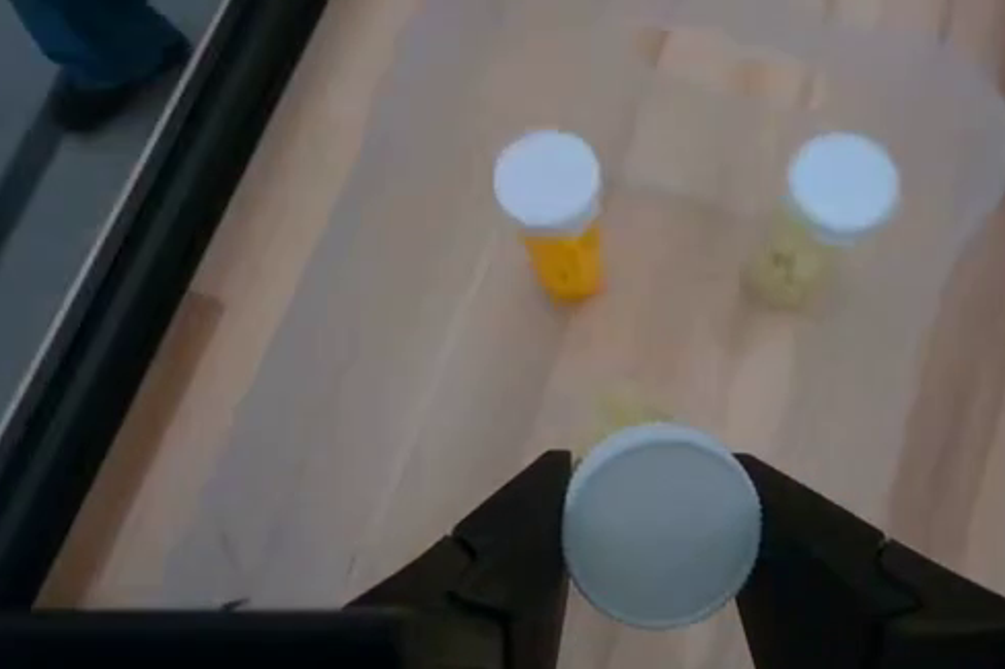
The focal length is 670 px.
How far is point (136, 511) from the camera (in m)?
0.230
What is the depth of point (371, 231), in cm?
25.3
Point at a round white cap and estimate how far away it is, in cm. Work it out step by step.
Location: (841, 169)
Edges: (809, 143), (880, 223)
Size in pixels = √((880 − 809)² + (223 − 143)²) = 107 px
Actual size ≈ 2.8 cm
Depth = focal length × actual size ÷ size in pixels = 670 × 2.8 ÷ 107 = 17.5 cm
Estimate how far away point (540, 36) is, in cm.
27.5
